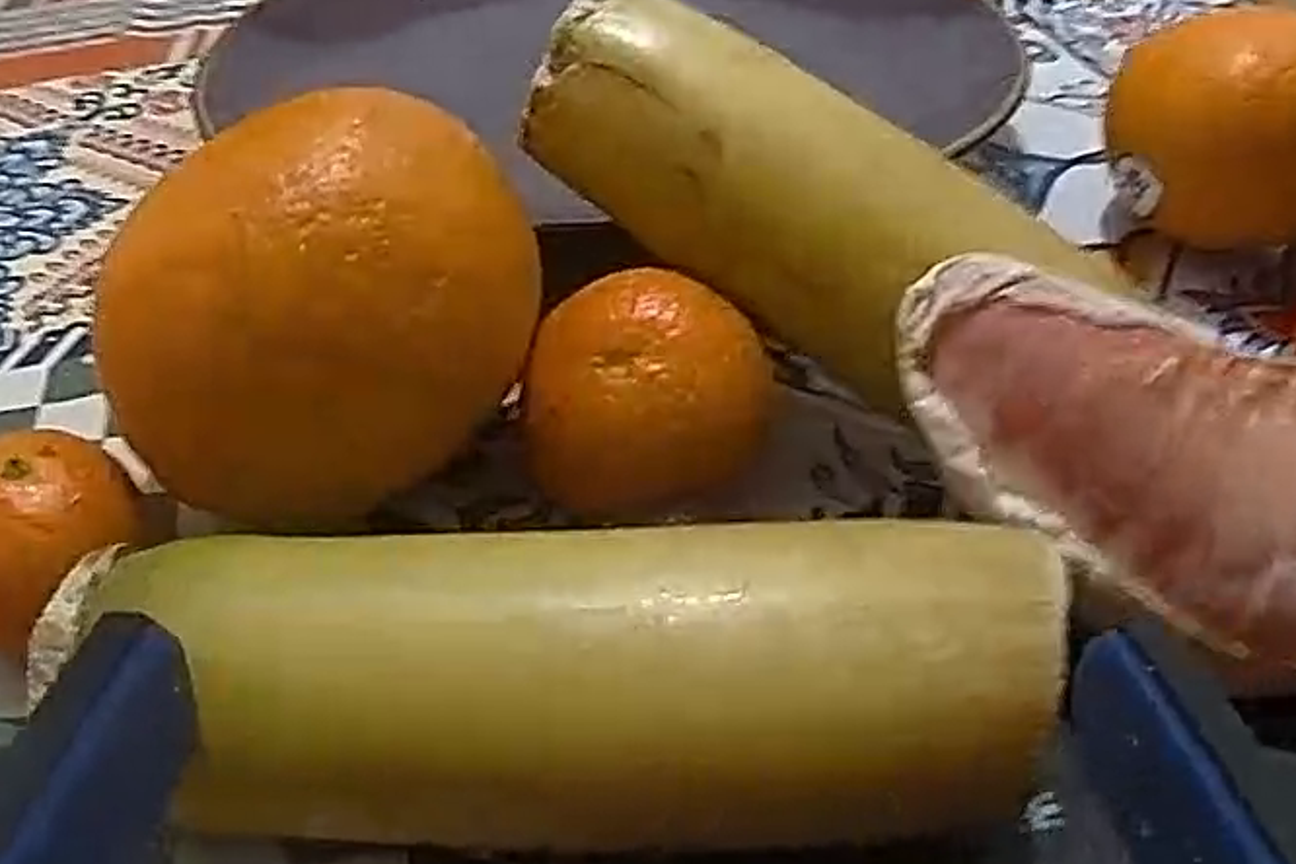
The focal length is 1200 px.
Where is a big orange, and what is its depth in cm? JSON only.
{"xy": [316, 308], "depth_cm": 14.4}
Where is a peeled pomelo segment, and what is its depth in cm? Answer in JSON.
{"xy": [1223, 493], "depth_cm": 13.3}
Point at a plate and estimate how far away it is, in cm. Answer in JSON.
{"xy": [456, 10], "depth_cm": 31.8}
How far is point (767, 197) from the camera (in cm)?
16.6
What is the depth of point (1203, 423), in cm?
13.6
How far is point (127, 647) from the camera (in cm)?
10.0
